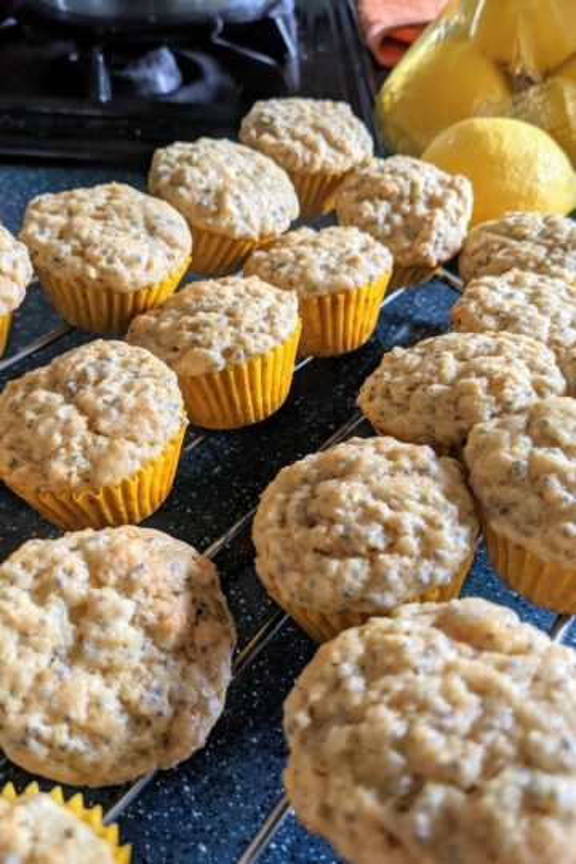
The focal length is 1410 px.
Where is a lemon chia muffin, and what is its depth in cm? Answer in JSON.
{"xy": [364, 533], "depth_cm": 42.2}
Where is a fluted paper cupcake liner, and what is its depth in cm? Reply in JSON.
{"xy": [356, 620], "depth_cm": 42.0}
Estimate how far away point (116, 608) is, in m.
0.413
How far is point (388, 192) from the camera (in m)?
0.585
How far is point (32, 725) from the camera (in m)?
0.392
